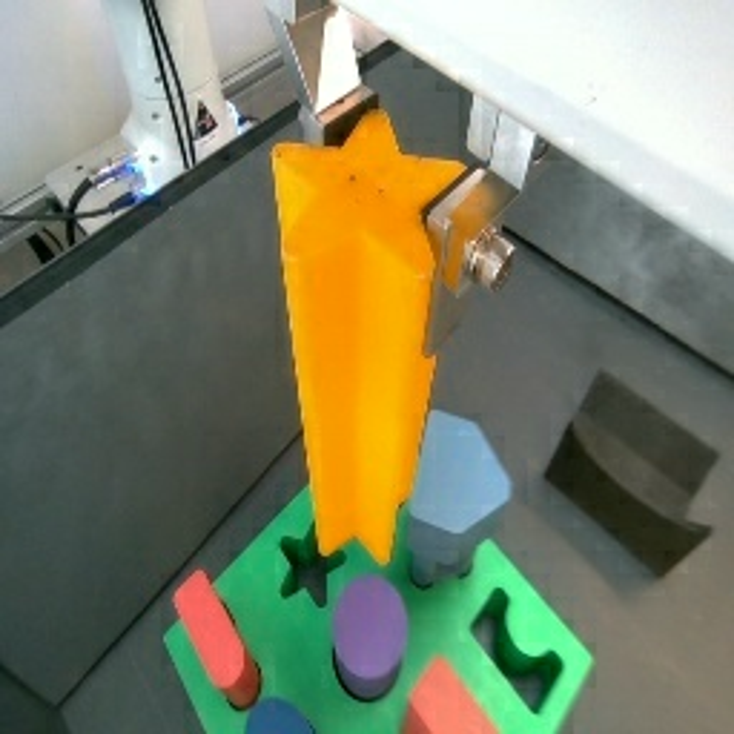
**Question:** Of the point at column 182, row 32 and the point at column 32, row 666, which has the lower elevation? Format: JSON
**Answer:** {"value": "point at column 32, row 666"}

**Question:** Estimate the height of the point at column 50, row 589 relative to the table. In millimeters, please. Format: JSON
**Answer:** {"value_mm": 53}

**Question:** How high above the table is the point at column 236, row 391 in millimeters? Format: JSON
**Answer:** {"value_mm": 57}

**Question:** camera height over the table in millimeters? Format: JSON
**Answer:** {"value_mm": 408}

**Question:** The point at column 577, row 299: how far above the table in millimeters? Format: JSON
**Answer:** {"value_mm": 0}

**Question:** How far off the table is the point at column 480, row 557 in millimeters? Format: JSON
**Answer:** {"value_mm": 49}

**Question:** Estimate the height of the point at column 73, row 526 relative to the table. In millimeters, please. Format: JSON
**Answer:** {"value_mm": 68}

